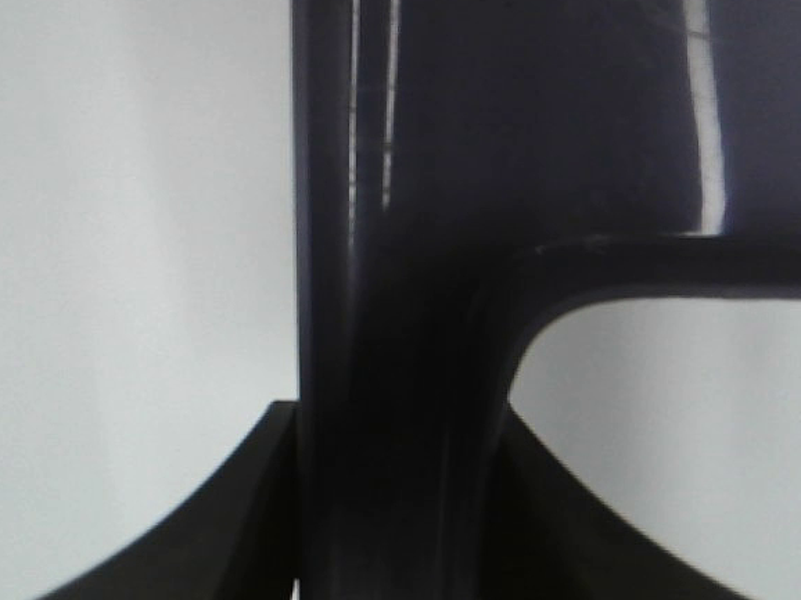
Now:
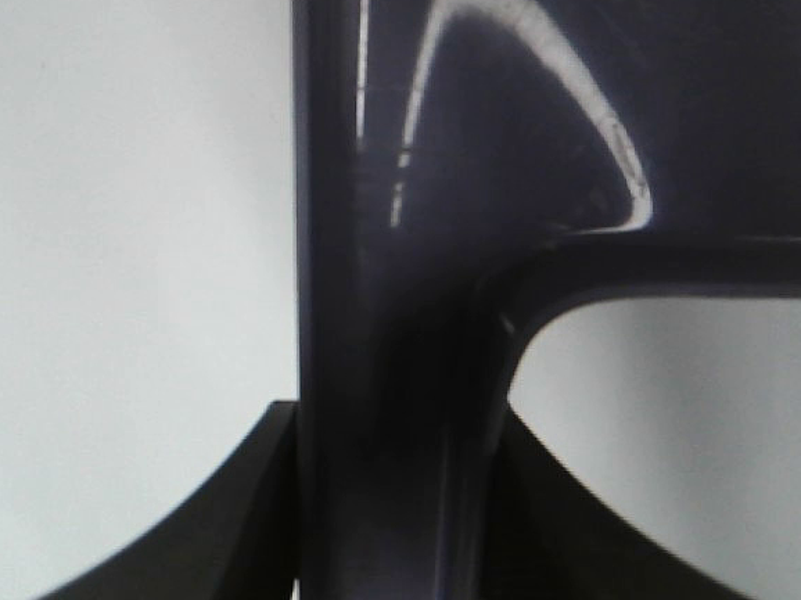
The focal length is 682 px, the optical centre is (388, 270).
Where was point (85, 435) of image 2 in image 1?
out of view
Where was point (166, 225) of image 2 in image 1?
[15, 159]
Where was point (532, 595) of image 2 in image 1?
on the gripper
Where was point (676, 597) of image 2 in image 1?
on the gripper
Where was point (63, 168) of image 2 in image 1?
out of view
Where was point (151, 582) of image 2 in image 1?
on the gripper
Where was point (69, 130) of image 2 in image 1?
out of view
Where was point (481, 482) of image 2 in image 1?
on the gripper
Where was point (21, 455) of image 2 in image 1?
out of view
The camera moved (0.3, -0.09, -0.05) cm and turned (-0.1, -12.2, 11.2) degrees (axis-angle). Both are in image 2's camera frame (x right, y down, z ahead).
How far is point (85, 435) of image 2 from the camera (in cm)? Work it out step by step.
Match in image 1: out of view, so can't triangulate
Estimated depth ≈ 25.1 cm
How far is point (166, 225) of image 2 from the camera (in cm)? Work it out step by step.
Match in image 1: (15, 159)
Lens distortion: small
With the camera's turn undone = (15, 159) rotated by (0.1, 12.2, -11.2) degrees = (173, 222)
Shift in x = 173 − 166 = 7 px, too small to triangulate
Estimated depth ≈ 21.9 cm
